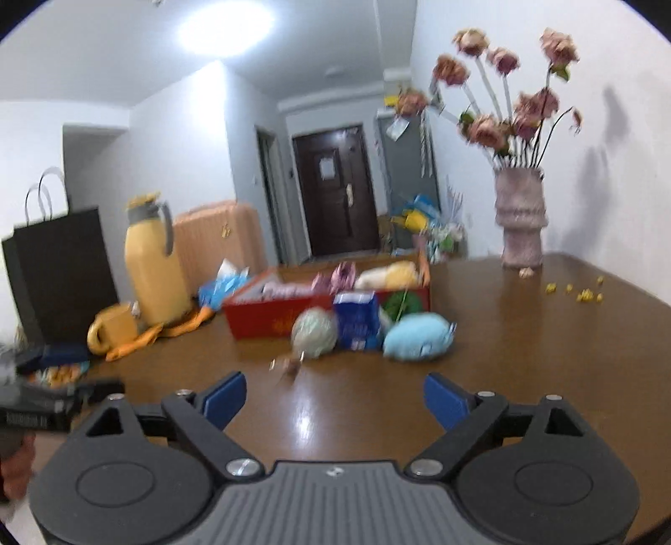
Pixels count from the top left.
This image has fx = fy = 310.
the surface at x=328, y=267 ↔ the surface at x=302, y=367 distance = 31.5 cm.
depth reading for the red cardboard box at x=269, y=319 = 48.1 cm.
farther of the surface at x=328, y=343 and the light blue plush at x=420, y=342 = The surface at x=328, y=343.
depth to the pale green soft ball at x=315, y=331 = 40.8 cm.
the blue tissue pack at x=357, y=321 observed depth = 39.6 cm.
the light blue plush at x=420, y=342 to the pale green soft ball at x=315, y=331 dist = 13.6 cm.
